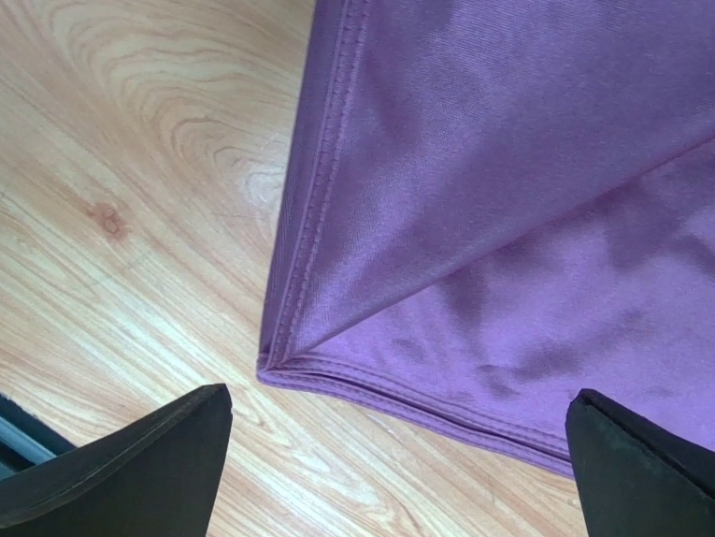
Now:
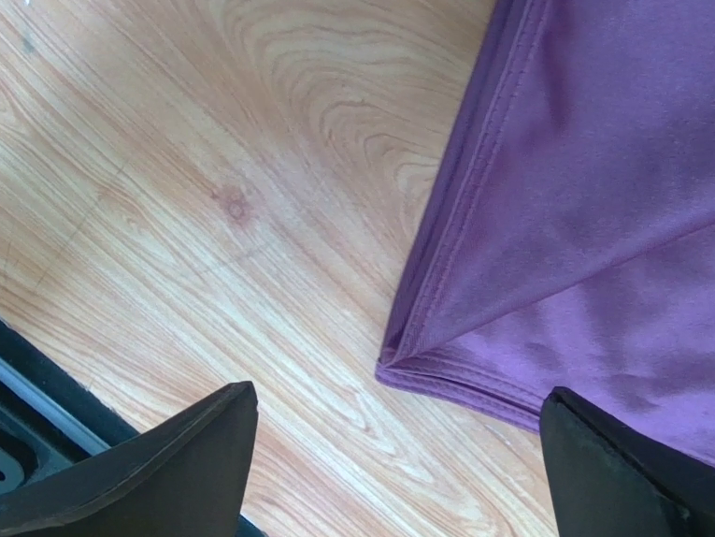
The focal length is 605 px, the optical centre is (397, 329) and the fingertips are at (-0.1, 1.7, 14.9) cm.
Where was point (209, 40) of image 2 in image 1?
[60, 68]
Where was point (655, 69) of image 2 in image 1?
[481, 81]
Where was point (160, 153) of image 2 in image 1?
[35, 177]
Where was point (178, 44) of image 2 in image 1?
[34, 73]
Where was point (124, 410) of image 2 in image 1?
[45, 415]
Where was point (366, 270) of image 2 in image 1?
[236, 275]
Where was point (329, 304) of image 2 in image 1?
[208, 309]
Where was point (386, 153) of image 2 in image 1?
[235, 165]
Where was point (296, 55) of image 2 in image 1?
[140, 78]
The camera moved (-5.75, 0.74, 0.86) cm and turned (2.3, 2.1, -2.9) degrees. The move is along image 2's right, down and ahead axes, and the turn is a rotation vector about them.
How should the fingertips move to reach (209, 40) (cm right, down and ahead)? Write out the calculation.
Same point in image 1: (60, 68)
Lens distortion: small
Corrected for the turn = (60, 68) rotated by (-2.3, -2.1, 2.9) degrees = (50, 74)
Shift in x = 50 - 209 = -159 px
Pixels from centre = 50 - 397 = -347 px
Depth = (focal length * move right - pixels from centre * move ahead) / shift = (605 * (-5.75) - (-347) * 0.86) / (-159) = (-3478.75 - (-298.42)) / (-159) = -3180.33 / (-159) = 20.0 cm
Right of the camera = (x - centre x) * depth / focal length = (209 - 397) * 20.0 / 605 = -6.2 cm
Down from the camera = (y - centre y) * depth / focal length = (40 - 329) * 20.0 / 605 = -9.6 cm
Offset = (right, down, depth) - fingertips = (-6.2, -9.6, 20.0) - (-0.1, 1.7, 14.9) = (-6.1, -11.3, 5.1) cm
Between the fingers? no
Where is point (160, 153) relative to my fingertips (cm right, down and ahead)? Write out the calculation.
Same point in image 1: (35, 177)
Lens distortion: small
Corrected for the turn = (35, 177) rotated by (-2.3, -2.1, 2.9) degrees = (16, 181)
Shift in x = 16 - 160 = -144 px
Pixels from centre = 16 - 397 = -381 px
Depth = (focal length * move right - pixels from centre * move ahead) / shift = (605 * (-5.75) - (-381) * 0.86) / (-144) = (-3478.75 - (-327.66)) / (-144) = -3151.09 / (-144) = 21.9 cm
Right of the camera = (x - centre x) * depth / focal length = (160 - 397) * 21.9 / 605 = -8.6 cm
Down from the camera = (y - centre y) * depth / focal length = (153 - 329) * 21.9 / 605 = -6.4 cm
Offset = (right, down, depth) - fingertips = (-8.6, -6.4, 21.9) - (-0.1, 1.7, 14.9) = (-8.5, -8.1, 7.0) cm
Between the fingers? no
